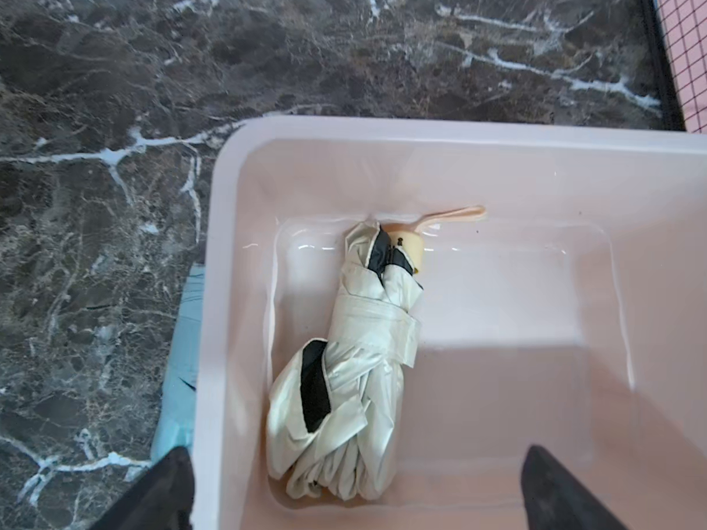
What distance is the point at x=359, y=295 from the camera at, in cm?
~26.0 cm.
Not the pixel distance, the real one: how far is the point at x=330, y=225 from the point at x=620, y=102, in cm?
~31.1 cm.
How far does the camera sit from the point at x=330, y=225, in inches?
~11.7 in.
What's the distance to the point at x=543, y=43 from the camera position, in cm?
~37.5 cm.
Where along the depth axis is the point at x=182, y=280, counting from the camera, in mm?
~312 mm.
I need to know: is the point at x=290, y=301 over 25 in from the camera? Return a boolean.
False
